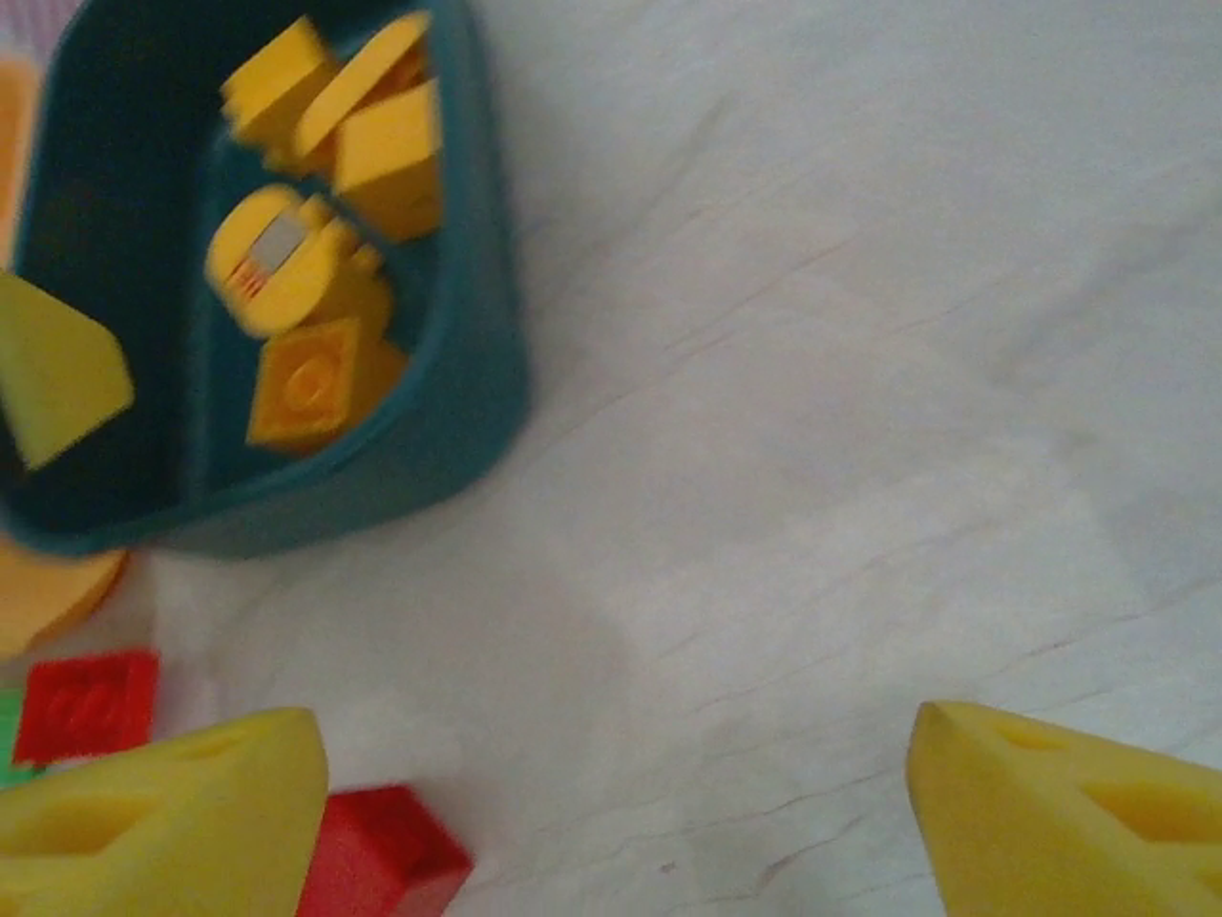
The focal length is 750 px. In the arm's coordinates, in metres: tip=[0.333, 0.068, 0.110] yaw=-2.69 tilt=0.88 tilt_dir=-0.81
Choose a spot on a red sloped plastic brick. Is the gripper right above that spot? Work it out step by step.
Red sloped plastic brick: at (388, 860)
Where the gripper would land: (758, 746)
Gap right in the picture: about -0.081 m
Gap up in the picture: about -0.025 m
Picture right, in the arm's axes = (cos(yaw), sin(yaw)) = (cos(-2.69), sin(-2.69)) = (-0.900, -0.436)
Picture up, in the arm's axes = (-sin(yaw), cos(yaw)) = (0.436, -0.900)
Move = gap right * picture right + gap up * picture up = -0.081 * (-0.900, -0.436) + (-0.025) * (0.436, -0.900) = (0.062, 0.058) m
New position = tip + move = (0.333, 0.068) + (0.062, 0.058) = (0.395, 0.126) m
Length of the move = sqrt(0.062^2 + 0.058^2) = 0.085 m
Lined up (within 0.02 m)? 0.085 >= 0.02, so no
